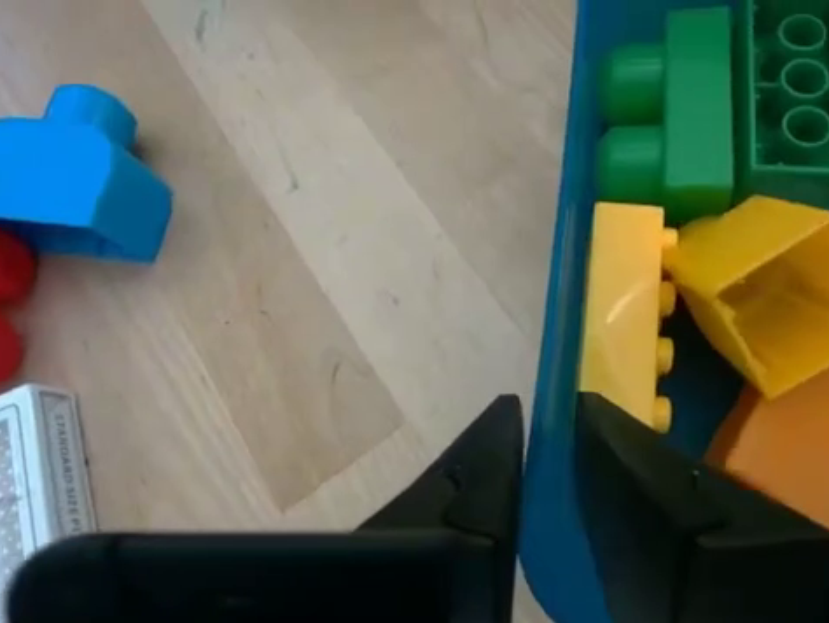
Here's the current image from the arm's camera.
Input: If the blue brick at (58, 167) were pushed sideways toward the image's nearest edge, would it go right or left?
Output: Left
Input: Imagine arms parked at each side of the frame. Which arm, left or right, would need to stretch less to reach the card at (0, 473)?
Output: Left
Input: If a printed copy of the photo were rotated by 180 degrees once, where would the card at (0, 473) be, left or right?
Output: Right
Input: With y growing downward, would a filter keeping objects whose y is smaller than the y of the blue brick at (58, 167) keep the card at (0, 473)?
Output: No
